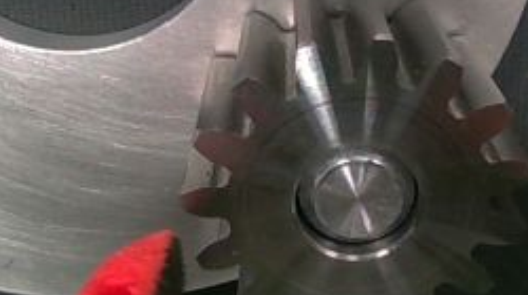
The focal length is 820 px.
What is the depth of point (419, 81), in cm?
9.4
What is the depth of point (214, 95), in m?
0.10
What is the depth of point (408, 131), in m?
0.09
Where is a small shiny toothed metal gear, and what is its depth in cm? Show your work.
Location: (357, 159)
Edges: (196, 132), (510, 198)
Size in the image = √((510 - 196)² + (198 - 132)²) = 321 px
Real size ≈ 3.8 cm
Depth = focal length × real size / size in the image = 820 × 3.8 / 321 = 9.7 cm
